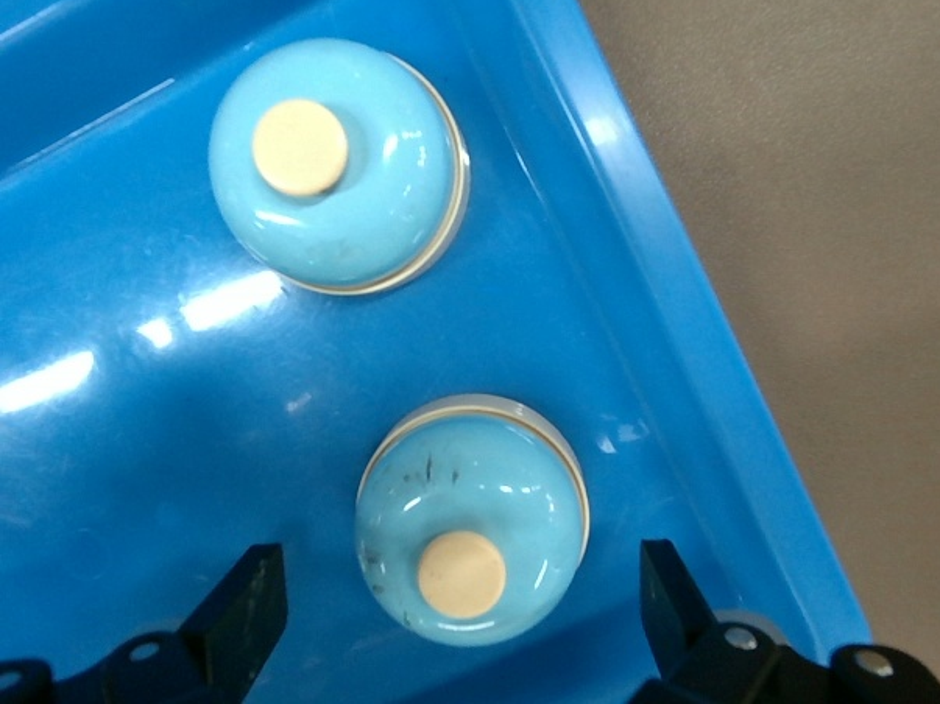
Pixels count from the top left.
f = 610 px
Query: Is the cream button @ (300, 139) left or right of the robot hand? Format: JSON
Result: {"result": "left"}
